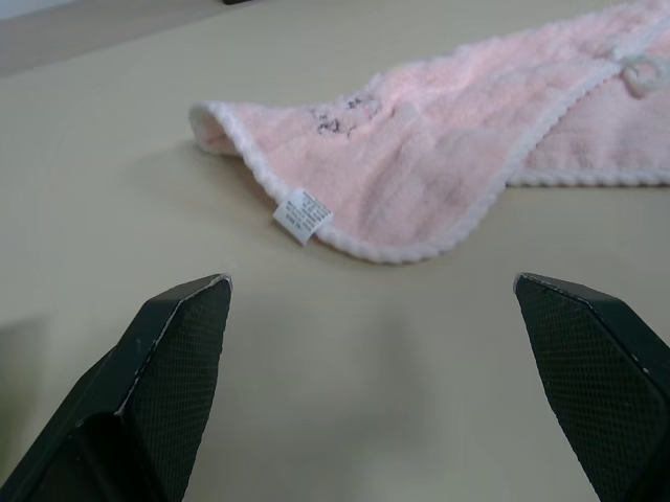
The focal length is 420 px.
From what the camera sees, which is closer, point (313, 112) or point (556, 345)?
point (556, 345)

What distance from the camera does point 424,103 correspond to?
275 millimetres

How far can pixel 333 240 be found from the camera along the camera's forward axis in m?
0.208

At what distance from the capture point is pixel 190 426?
0.239 feet

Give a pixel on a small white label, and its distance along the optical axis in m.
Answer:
(300,213), 0.215 m

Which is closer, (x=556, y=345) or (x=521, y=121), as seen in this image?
(x=556, y=345)

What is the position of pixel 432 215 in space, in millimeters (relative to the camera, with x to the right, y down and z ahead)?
(50, -18, 212)

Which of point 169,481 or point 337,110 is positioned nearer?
point 169,481

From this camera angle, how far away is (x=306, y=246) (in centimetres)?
21.0

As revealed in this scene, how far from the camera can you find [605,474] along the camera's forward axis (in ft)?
0.225

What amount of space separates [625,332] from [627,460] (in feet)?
0.065

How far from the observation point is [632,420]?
0.203 feet

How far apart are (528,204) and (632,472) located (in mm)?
170

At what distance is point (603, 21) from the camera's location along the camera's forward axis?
0.330m

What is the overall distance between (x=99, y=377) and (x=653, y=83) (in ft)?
1.095

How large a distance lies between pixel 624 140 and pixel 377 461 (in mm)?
223

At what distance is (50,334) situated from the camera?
19.0cm

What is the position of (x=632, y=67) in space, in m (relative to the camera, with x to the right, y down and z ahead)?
(0.199, -0.124, 0.274)
